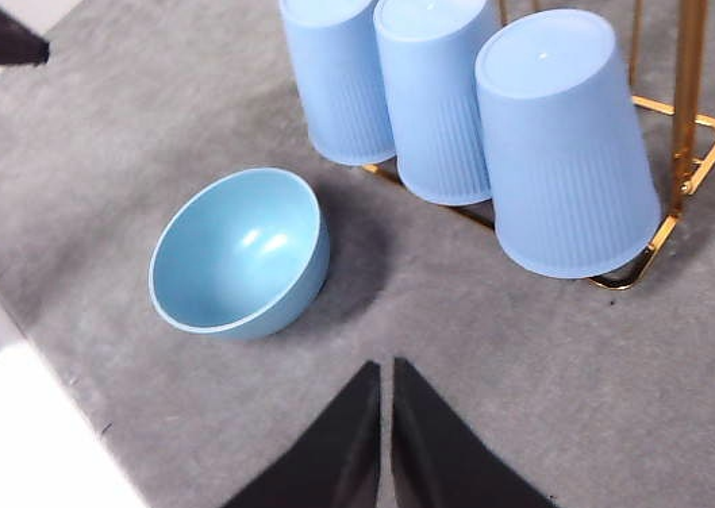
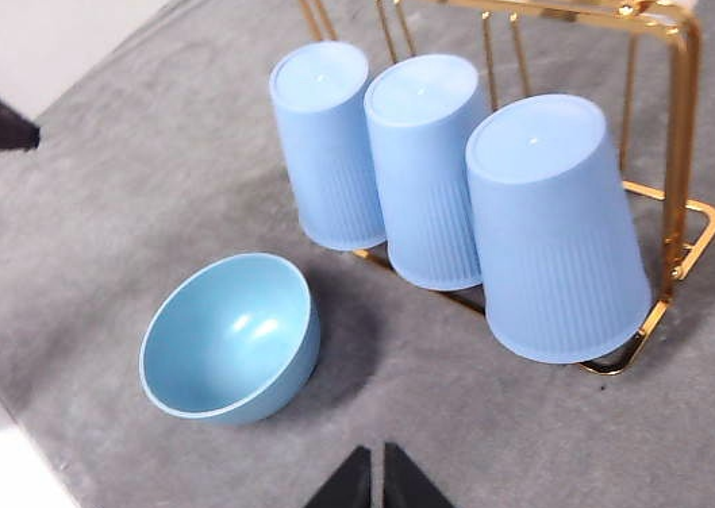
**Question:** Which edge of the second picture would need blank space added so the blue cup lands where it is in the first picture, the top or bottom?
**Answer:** bottom

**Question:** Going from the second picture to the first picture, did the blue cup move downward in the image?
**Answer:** no

